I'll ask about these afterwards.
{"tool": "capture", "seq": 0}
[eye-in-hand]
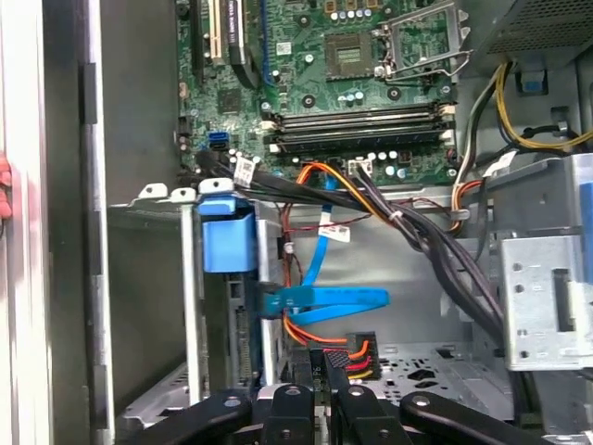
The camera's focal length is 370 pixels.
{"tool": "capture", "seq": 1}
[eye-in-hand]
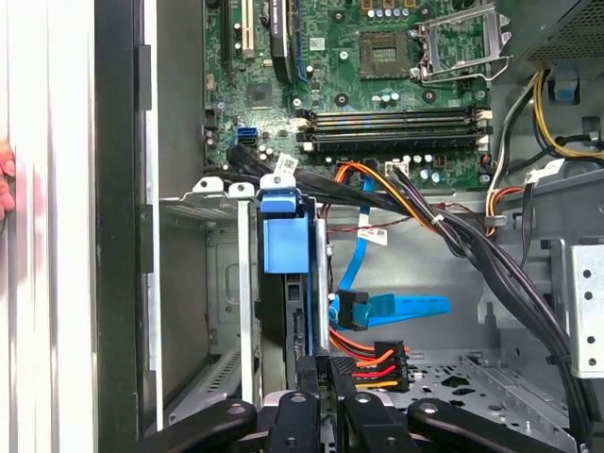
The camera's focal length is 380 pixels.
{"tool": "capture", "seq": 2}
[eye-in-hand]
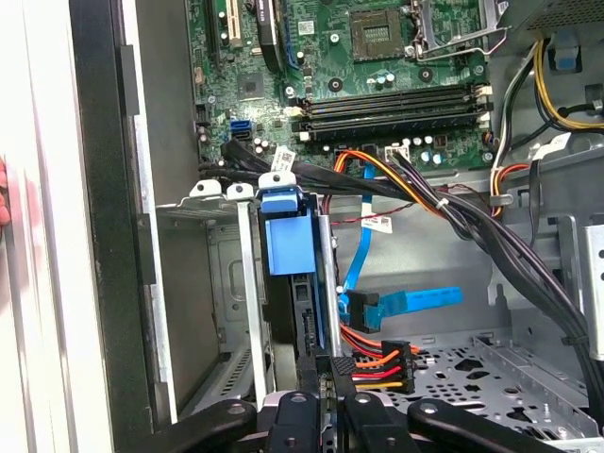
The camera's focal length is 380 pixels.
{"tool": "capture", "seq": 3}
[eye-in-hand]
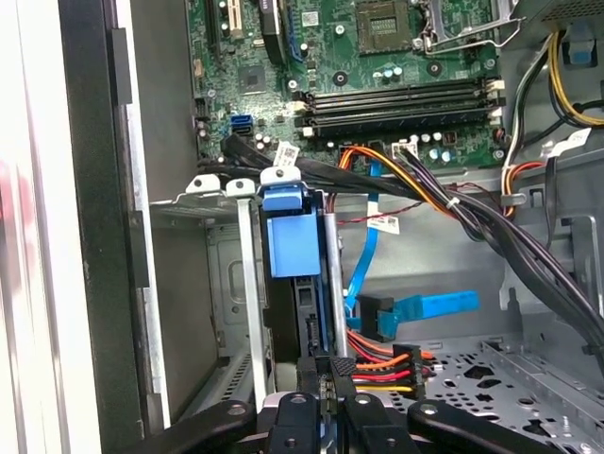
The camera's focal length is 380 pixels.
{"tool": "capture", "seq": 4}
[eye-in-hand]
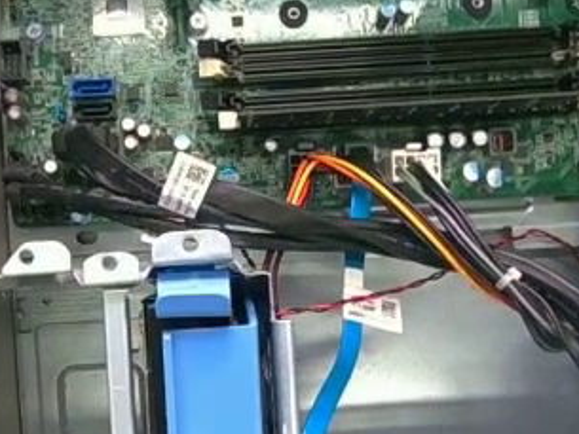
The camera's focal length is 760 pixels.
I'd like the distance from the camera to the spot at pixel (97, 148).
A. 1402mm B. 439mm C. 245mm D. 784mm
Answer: C.
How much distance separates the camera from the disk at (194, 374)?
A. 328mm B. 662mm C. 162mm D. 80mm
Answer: C.
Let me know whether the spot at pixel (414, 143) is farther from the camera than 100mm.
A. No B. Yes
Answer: B.
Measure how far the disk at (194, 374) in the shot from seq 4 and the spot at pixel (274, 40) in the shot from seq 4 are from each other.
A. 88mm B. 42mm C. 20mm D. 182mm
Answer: D.
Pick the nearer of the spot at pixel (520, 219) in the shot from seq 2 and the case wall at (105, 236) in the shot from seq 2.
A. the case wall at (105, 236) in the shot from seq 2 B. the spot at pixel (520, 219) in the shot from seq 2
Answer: A.
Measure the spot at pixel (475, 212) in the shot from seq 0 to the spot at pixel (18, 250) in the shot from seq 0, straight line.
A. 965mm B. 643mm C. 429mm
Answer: C.
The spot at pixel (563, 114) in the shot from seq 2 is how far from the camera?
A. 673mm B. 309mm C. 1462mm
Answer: B.
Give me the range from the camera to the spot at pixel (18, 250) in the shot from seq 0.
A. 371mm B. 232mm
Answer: A.
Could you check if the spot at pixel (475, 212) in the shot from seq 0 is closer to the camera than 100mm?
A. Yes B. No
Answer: B.
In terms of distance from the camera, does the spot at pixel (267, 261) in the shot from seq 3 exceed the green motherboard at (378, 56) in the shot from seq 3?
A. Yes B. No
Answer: B.
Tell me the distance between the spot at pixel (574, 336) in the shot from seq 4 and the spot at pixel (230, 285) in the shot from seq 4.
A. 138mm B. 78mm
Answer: A.
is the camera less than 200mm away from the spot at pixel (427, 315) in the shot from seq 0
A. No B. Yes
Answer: A.
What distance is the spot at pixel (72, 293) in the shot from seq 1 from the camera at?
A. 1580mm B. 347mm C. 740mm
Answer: B.
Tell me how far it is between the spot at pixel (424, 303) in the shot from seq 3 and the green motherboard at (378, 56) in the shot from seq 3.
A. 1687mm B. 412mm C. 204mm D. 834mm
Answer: C.
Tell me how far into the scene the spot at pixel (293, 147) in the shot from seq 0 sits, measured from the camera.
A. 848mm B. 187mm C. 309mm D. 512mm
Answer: C.
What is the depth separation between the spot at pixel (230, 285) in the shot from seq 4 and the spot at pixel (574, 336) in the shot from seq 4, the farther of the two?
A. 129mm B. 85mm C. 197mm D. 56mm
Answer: B.
